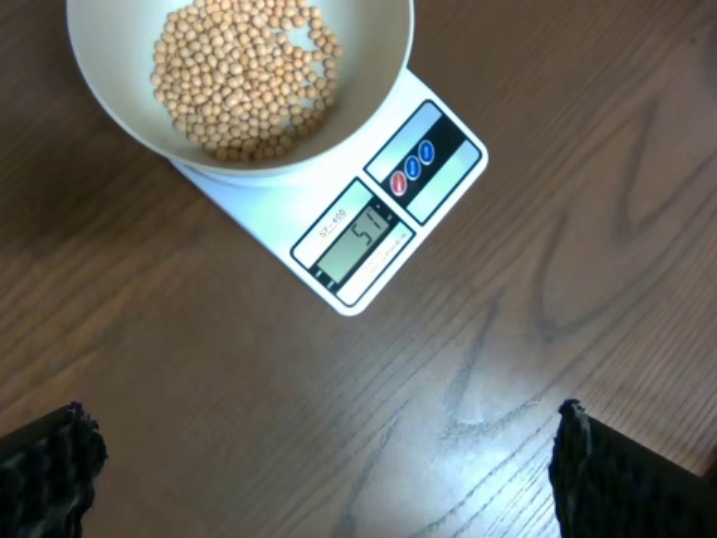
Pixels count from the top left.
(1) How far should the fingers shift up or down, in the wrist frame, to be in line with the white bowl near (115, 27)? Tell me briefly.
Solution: Approximately 3.0 inches up.
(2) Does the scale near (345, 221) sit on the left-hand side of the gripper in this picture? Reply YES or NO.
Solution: NO
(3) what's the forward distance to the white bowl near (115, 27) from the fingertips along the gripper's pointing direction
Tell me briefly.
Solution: 8.4 inches or so.
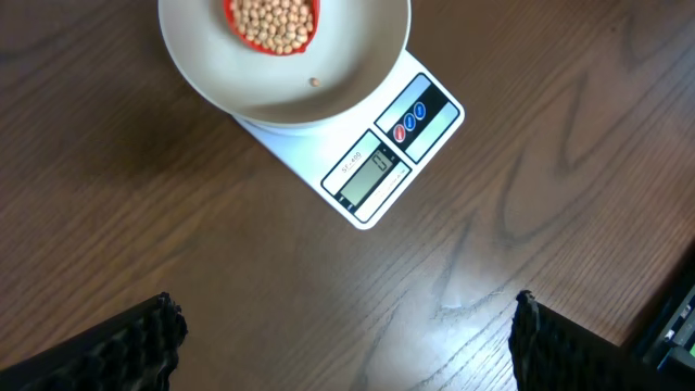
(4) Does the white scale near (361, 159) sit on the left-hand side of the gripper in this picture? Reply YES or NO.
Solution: NO
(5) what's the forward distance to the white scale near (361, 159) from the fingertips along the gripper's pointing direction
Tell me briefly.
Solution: 9.0 inches or so.
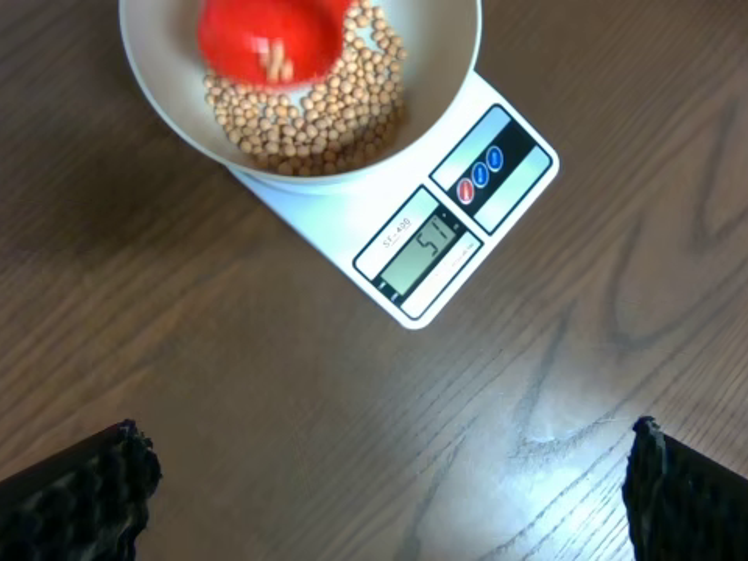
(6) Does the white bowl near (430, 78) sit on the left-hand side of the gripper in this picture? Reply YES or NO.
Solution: NO
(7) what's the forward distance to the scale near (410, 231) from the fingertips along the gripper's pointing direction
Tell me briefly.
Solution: 8.9 inches or so.
